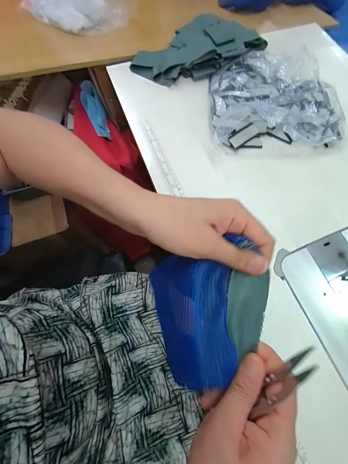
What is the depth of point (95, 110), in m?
0.558
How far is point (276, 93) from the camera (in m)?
0.385
